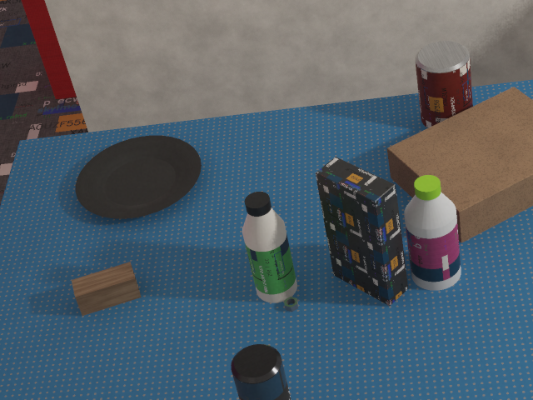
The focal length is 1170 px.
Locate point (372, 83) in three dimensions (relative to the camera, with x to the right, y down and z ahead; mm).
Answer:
(195, -213, 2143)

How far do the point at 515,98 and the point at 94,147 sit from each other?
623mm

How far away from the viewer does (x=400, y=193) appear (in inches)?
61.46

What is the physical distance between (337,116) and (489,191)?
0.330 m

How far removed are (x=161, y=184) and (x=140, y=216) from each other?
0.263 ft

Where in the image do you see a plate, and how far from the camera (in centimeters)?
(138,177), 167.6 centimeters

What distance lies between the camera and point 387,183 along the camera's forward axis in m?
1.320

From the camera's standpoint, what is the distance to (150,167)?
168.8 cm

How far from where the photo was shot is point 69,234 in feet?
5.286

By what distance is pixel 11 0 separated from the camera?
11.564 feet

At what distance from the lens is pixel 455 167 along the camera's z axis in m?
1.500

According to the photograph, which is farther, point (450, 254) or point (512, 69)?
point (512, 69)

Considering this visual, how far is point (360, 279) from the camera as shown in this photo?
1.423 meters

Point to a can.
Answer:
(443, 81)

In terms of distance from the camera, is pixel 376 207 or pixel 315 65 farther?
pixel 315 65

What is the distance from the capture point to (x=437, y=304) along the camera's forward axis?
1399 millimetres

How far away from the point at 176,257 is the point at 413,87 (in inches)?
30.49

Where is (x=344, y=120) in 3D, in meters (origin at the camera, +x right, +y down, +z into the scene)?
(0.114, -0.116, 1.704)

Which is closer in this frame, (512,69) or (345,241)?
(345,241)
